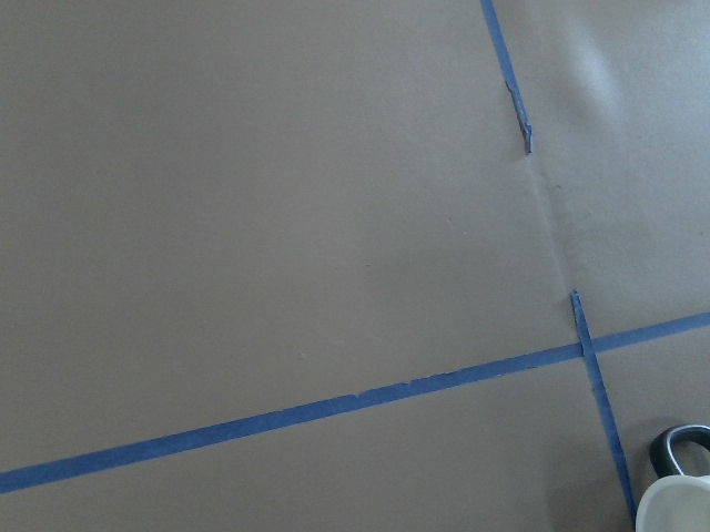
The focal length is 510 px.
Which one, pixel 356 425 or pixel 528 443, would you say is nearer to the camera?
pixel 356 425

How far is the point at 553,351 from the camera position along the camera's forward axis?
348 millimetres

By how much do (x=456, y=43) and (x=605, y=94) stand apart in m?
0.13

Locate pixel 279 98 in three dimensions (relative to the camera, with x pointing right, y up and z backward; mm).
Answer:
(-51, 114, -346)

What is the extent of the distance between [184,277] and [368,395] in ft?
0.42

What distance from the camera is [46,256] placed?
11.25 inches

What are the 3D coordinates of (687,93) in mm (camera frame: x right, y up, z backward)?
(285, 150, -440)

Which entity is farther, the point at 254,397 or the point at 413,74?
the point at 413,74

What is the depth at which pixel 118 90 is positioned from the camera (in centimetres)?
32.0

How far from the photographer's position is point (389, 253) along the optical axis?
0.34 m

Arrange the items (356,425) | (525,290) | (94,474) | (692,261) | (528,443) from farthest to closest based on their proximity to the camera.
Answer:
(692,261) > (525,290) > (528,443) > (356,425) > (94,474)

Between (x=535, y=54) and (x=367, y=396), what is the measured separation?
0.30m

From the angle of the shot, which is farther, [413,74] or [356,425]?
[413,74]

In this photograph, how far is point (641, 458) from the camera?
1.131ft

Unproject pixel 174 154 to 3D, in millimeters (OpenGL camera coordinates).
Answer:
(-111, 70, -318)

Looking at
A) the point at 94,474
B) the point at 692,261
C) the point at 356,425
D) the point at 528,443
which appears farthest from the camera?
the point at 692,261

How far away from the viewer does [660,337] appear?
0.37 m

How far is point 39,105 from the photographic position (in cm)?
30.6

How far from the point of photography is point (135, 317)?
0.29 meters

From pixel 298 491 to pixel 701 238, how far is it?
358 millimetres

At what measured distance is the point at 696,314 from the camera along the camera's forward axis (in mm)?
385

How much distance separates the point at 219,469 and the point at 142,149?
7.62 inches

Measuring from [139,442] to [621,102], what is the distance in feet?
1.41
